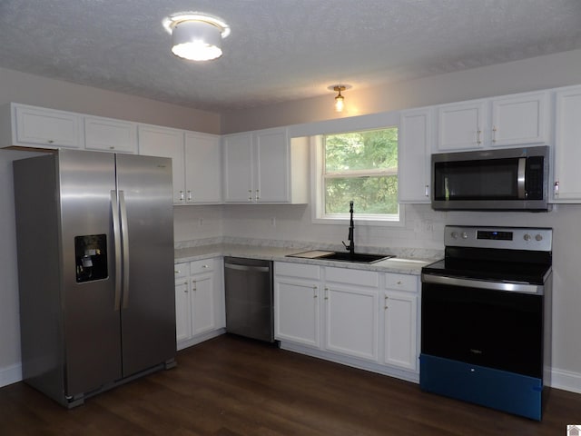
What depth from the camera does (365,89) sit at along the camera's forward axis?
395 centimetres

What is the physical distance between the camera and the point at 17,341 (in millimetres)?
3385

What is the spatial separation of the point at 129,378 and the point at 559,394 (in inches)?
125

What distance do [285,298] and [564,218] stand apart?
2.30 meters

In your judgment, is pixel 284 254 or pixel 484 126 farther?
pixel 284 254

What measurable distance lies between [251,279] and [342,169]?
141 cm

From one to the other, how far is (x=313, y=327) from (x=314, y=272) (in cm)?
49

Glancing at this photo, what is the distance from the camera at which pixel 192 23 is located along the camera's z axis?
7.79 ft

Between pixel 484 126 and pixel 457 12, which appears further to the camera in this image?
pixel 484 126

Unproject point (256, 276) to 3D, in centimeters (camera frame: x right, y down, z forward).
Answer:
(-32, 56, 403)

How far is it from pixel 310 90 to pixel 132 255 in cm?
217

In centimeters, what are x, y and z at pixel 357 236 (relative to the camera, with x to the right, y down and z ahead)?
(64, 18, 409)

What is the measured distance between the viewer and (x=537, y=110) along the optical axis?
2.85 metres

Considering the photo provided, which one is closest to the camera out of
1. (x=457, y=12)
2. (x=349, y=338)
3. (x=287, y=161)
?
(x=457, y=12)

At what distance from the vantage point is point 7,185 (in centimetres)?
333

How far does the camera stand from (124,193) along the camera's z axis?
3.20 m

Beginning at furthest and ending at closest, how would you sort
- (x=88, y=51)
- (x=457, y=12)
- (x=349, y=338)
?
(x=349, y=338) → (x=88, y=51) → (x=457, y=12)

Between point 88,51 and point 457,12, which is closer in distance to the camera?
point 457,12

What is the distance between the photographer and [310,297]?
3721 mm

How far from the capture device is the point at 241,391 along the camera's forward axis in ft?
10.4

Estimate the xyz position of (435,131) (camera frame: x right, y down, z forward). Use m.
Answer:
(1.11, -0.66, 3.25)

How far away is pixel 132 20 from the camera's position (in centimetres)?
237

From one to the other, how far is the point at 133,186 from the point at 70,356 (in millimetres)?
1279
